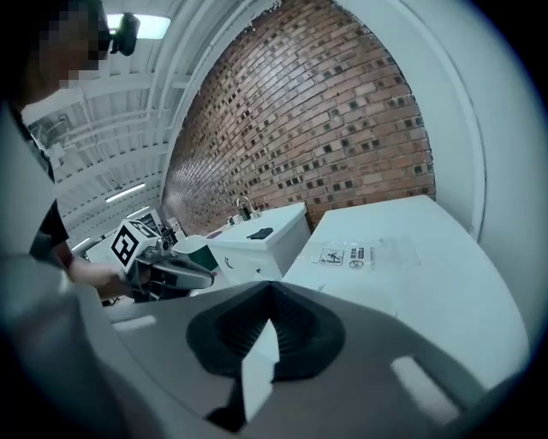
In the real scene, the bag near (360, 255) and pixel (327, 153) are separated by 62.2 cm, point to point.
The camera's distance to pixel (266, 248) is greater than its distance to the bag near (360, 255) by 26.7 cm.
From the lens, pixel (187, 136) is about 150.3 cm away.
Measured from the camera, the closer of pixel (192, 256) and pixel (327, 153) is pixel (327, 153).
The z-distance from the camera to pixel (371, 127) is 50.3 cm.
